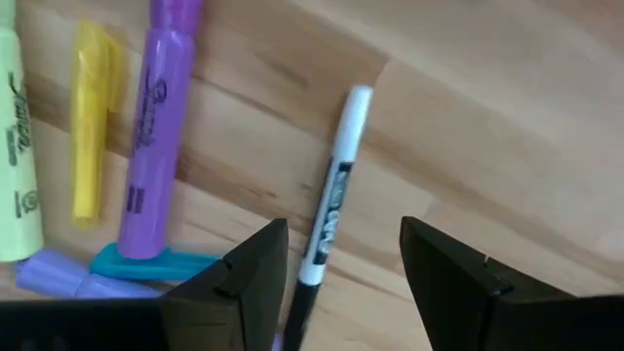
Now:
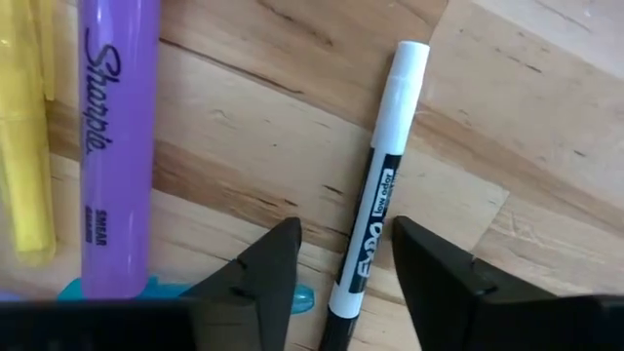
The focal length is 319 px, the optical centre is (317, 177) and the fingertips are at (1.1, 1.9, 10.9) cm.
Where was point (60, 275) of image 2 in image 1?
[98, 241]
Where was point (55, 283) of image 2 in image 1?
[93, 247]
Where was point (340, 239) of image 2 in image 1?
[306, 224]
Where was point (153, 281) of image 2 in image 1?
[168, 250]
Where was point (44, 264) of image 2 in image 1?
[89, 230]
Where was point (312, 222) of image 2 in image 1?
[287, 210]
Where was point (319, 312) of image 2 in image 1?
[290, 282]
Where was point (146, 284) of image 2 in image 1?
[163, 251]
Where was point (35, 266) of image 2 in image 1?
[83, 230]
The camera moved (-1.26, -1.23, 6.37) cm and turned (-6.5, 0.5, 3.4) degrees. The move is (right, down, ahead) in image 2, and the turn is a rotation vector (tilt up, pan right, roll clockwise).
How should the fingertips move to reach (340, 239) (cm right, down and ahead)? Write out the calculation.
In image 1: (306, 224)
Lens distortion: small
Without the rotation = (306, 224) rotated by (6.5, -0.5, -3.4) degrees = (305, 188)
Disparity in y = 188 - 239 = -51 px
Pixels from centre = 188 - 177 = 11 px
Depth = (focal length · move down - pixels from centre · move ahead) / disparity = (319 · (-1.23) - 11 · 6.37) / (-51) = (-392.37 - 70.07) / (-51) = -462.44 / (-51) = 9.1 cm
Right of the camera = (x - centre x) · depth / focal length = (340 - 317) · 9.1 / 319 = 0.7 cm
Down from the camera = (y - centre y) · depth / focal length = (239 - 177) · 9.1 / 319 = 1.8 cm
Offset = (right, down, depth) - fingertips = (0.7, 1.8, 9.1) - (1.1, 1.9, 10.9) = (-0.4, -0.1, -1.8) cm
If I closed now, would that point be between the fingertips? yes
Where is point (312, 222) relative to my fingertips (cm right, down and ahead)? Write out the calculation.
In image 1: (287, 210)
Lens distortion: small
Without the rotation = (287, 210) rotated by (6.5, -0.5, -3.4) degrees = (285, 176)
Disparity in y = 176 - 222 = -46 px
Pixels from centre = 176 - 177 = -1 px
Depth = (focal length · move down - pixels from centre · move ahead) / disparity = (319 · (-1.23) - (-1) · 6.37) / (-46) = (-392.37 - (-6.37)) / (-46) = -386 / (-46) = 8.4 cm
Right of the camera = (x - centre x) · depth / focal length = (312 - 317) · 8.4 / 319 = -0.1 cm
Down from the camera = (y - centre y) · depth / focal length = (222 - 177) · 8.4 / 319 = 1.2 cm
Offset = (right, down, depth) - fingertips = (-0.1, 1.2, 8.4) - (1.1, 1.9, 10.9) = (-1.2, -0.7, -2.5) cm
If I closed now, would that point be between the fingertips? maybe
